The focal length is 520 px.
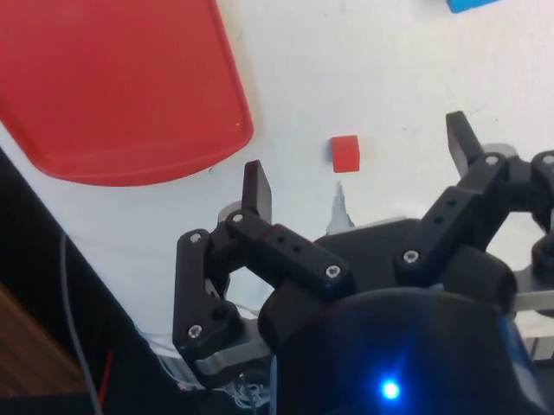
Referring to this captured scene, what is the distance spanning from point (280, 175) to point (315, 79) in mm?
137

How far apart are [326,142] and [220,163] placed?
128 millimetres

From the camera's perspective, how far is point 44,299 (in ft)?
3.673

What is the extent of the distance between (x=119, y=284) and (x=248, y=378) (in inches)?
13.55

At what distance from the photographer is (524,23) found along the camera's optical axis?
1.614 feet

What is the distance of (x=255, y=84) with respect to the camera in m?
0.541

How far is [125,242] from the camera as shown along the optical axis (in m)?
0.727

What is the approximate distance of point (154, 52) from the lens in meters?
0.513

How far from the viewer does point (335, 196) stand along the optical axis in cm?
65.9

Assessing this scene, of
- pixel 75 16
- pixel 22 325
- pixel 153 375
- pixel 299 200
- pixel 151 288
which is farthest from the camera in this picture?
pixel 153 375

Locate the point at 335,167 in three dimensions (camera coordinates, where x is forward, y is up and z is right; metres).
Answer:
(0.583, 0.055, 0.063)

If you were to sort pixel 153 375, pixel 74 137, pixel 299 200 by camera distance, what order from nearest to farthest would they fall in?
pixel 74 137 < pixel 299 200 < pixel 153 375

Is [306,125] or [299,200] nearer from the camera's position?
[306,125]

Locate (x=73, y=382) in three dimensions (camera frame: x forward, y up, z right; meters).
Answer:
(1.103, -0.345, -0.427)

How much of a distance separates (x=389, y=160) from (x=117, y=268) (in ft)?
1.384

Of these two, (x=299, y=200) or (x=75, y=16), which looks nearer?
(x=75, y=16)

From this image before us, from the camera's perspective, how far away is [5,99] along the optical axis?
0.553 meters

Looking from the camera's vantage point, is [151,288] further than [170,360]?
No

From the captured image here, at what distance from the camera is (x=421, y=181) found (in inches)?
25.13

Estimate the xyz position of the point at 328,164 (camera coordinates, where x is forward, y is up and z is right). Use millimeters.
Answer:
(619, 62, 59)

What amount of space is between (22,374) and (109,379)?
0.566ft

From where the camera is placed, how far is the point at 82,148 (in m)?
0.602

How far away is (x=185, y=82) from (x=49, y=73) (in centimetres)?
13.5
